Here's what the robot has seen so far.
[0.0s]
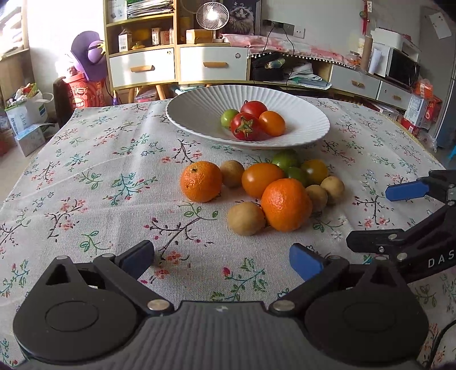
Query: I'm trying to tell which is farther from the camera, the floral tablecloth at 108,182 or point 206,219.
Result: My answer is the floral tablecloth at 108,182.
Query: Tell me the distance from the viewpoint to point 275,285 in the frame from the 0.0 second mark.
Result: 13.2 centimetres from the camera.
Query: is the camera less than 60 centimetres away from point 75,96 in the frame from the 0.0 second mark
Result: No.
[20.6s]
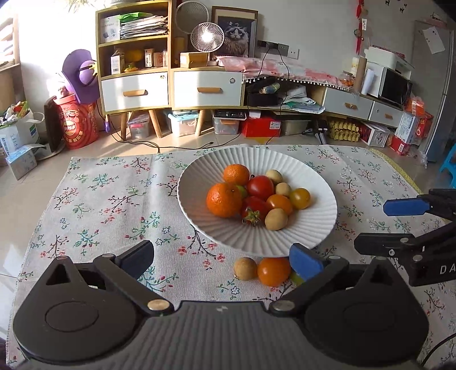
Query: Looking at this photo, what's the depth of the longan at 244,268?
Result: That's 20.2 centimetres.
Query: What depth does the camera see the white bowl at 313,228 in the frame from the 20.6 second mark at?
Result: Its depth is about 23.1 centimetres.
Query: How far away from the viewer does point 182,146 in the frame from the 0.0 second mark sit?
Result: Point 182,146 in the frame from the 0.0 second mark sits about 24.5 centimetres away.
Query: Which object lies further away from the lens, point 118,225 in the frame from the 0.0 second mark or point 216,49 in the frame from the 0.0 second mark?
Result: Point 216,49 in the frame from the 0.0 second mark lies farther out.
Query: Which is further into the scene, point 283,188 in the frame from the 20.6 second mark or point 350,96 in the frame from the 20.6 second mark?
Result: Probably point 350,96 in the frame from the 20.6 second mark.
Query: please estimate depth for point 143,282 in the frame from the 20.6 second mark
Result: About 20.2 centimetres.
